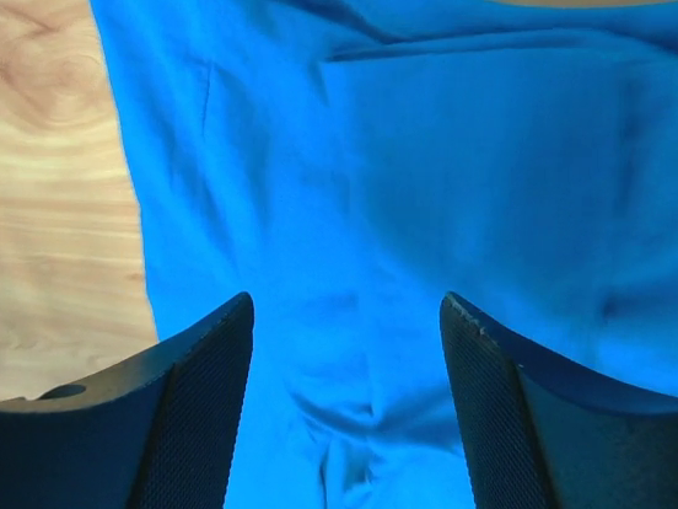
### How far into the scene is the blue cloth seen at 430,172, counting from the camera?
0.158m

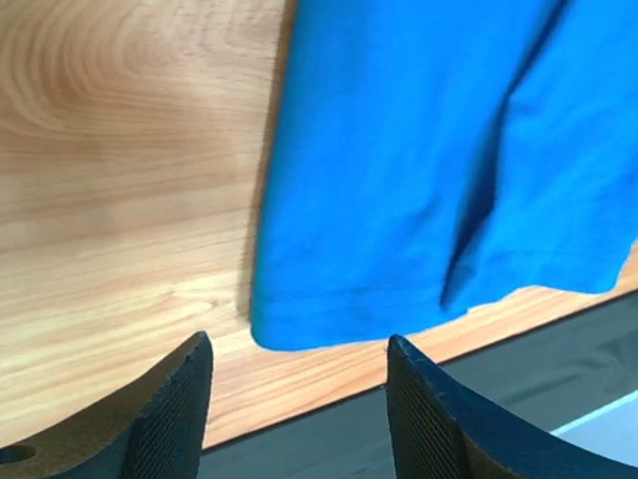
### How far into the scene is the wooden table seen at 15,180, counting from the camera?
0.144m

